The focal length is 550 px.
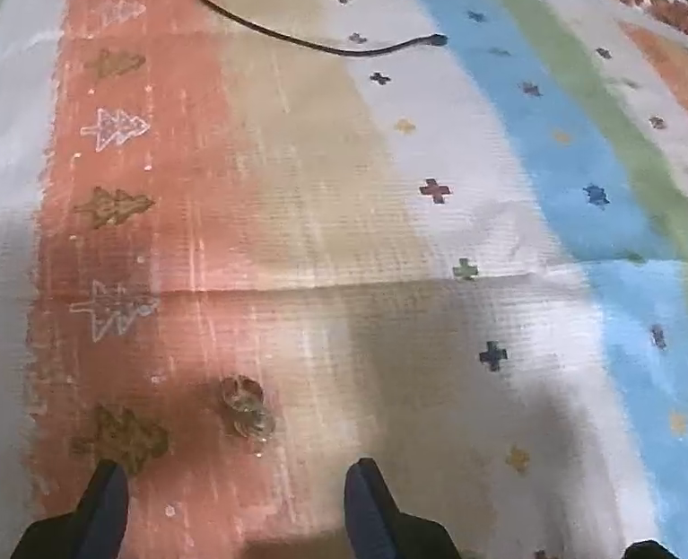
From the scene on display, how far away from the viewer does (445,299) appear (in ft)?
0.989

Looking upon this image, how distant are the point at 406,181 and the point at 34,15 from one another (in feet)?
1.045

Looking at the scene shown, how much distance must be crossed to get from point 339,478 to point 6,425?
15.1 cm

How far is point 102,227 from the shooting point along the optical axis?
0.882ft

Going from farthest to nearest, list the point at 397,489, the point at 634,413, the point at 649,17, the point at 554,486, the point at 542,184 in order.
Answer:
the point at 649,17 > the point at 542,184 > the point at 634,413 > the point at 554,486 > the point at 397,489

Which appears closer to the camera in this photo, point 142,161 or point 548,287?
point 142,161

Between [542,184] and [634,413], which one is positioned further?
[542,184]

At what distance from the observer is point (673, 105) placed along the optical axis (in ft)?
1.806

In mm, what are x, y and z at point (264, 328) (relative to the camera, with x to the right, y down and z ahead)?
(-38, 24, 264)

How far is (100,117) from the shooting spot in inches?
12.31

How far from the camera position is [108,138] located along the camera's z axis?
0.304 metres

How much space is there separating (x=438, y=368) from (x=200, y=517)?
0.139m

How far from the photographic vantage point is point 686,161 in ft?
1.594

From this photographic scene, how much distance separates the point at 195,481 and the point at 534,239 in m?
0.253

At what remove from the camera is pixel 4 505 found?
7.16 inches

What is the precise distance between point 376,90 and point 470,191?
104 mm

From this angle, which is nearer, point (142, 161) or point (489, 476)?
point (489, 476)

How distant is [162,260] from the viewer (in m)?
0.268

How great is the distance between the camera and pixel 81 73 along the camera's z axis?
33.0 centimetres

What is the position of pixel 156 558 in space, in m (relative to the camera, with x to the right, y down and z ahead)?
(-0.072, 0.111, 0.190)

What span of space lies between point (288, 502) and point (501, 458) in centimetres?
11.2

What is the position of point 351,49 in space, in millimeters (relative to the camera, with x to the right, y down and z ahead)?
(12, -181, 411)

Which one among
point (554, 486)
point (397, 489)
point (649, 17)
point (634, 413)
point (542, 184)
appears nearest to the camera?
point (397, 489)
